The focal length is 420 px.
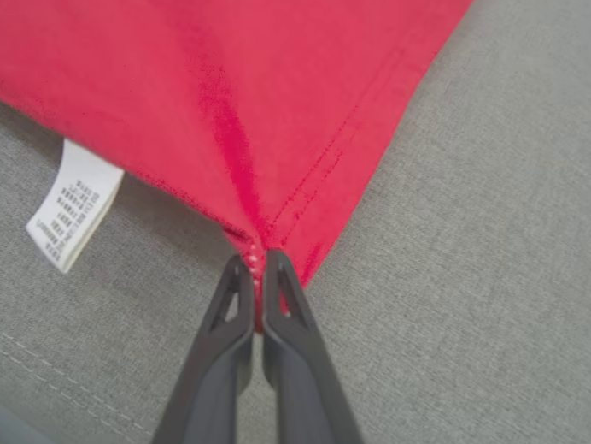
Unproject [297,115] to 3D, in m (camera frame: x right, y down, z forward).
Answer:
(0.000, -0.041, 0.165)

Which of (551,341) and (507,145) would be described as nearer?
(551,341)

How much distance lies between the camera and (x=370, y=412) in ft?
0.47

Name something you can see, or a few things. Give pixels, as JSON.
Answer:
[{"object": "white care label", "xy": [74, 205]}]

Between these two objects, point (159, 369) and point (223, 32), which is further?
point (223, 32)

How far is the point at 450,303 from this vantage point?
16.2 centimetres

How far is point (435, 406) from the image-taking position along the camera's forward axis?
0.484 ft

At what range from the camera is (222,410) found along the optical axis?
0.206 ft

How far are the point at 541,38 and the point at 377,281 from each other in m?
0.16

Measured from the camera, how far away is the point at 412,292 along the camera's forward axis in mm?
160

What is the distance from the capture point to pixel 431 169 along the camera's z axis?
0.586ft

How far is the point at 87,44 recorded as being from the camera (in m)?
0.15

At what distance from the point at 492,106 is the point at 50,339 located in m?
0.20

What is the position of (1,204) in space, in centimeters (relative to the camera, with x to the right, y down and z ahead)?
(-10.7, -0.6, 14.3)

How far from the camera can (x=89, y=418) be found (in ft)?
0.43

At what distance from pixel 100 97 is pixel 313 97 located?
0.265ft

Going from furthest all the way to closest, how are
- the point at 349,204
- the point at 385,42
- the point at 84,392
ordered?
the point at 385,42
the point at 349,204
the point at 84,392

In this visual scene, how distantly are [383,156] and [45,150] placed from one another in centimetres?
13.1
